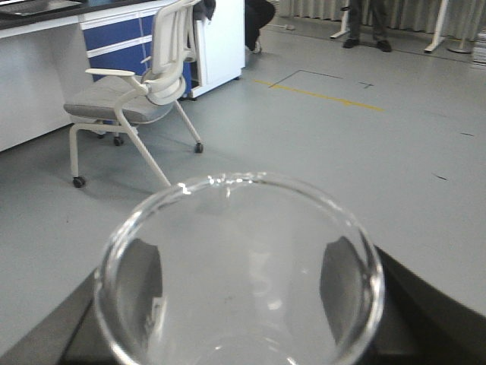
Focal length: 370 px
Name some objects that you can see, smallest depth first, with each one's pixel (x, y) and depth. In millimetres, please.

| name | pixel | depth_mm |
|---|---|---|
| gray office chair | [121, 100] | 1594 |
| blue and white cabinet | [118, 41] | 2159 |
| white desk | [43, 64] | 2207 |

